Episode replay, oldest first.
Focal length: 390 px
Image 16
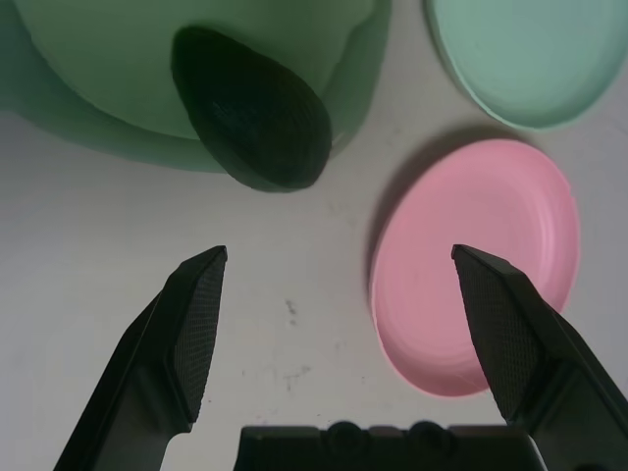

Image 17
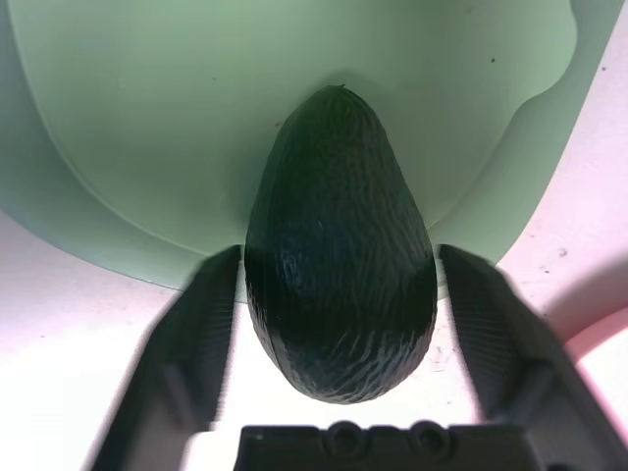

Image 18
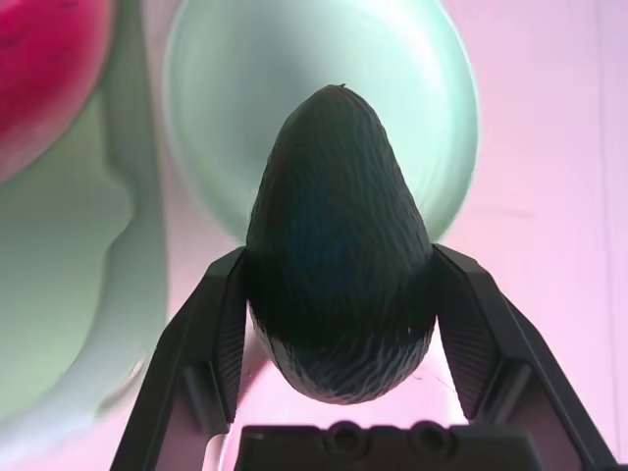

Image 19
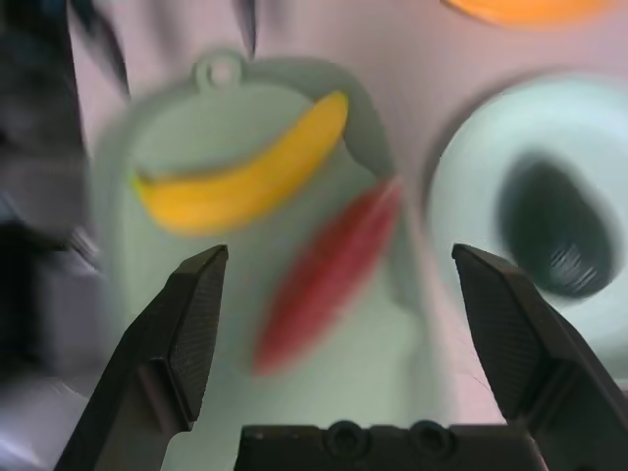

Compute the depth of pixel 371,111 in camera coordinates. 272 mm.
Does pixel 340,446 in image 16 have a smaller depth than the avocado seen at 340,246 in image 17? Yes.
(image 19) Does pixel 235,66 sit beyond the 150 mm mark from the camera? Yes.
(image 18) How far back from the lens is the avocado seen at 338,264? 95 mm.
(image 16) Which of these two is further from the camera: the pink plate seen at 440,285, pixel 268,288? The pink plate seen at 440,285.
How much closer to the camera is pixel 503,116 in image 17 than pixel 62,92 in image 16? 41 mm.
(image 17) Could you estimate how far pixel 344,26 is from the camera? 128 mm.
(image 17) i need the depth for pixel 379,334 97 mm.
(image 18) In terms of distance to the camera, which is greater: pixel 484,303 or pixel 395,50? Pixel 395,50.
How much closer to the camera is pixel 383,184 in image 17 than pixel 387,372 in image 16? 185 mm.
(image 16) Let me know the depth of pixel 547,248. 302 mm.
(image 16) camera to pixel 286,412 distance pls 266 mm.
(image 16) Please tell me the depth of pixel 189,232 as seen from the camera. 218 mm.
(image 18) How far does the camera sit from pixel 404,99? 247 mm.
